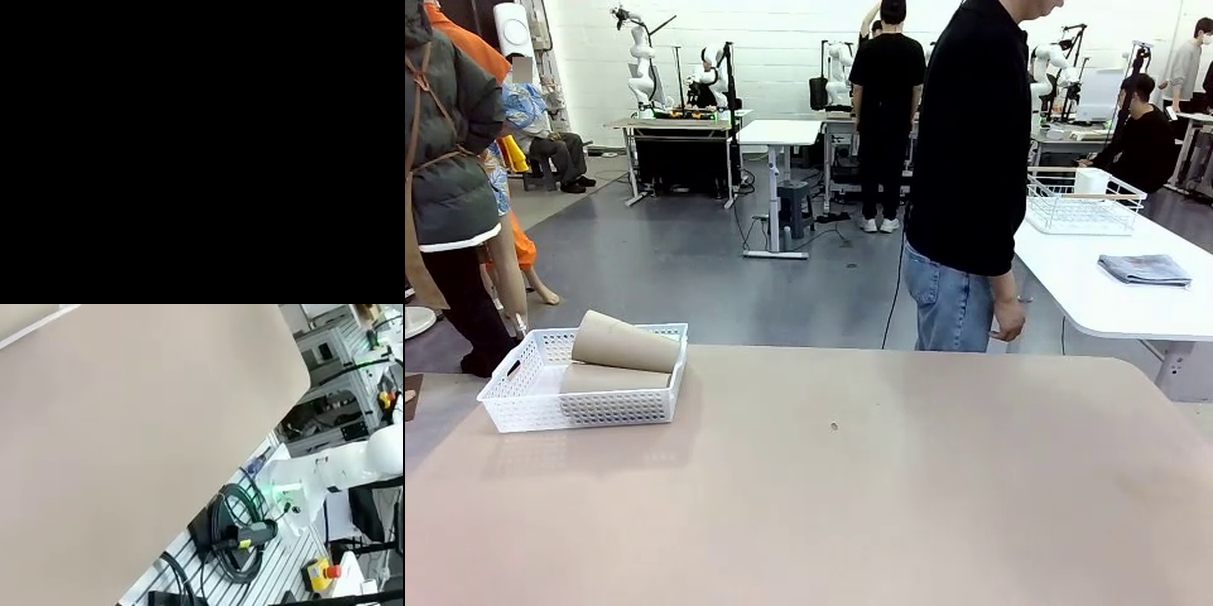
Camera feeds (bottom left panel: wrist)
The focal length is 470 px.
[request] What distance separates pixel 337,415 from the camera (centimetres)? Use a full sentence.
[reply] From the lens, pixel 337,415 is about 296 centimetres away.
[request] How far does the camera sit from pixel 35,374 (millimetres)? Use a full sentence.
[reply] Looking through the camera, pixel 35,374 is about 554 millimetres away.
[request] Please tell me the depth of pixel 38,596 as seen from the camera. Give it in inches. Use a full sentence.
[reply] The depth of pixel 38,596 is 19 inches.
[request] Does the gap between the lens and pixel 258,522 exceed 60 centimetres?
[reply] Yes
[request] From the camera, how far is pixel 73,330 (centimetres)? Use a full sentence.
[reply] Looking through the camera, pixel 73,330 is about 63 centimetres away.
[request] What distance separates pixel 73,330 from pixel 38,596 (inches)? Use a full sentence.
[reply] The 3D distance between pixel 73,330 and pixel 38,596 comes to 14 inches.
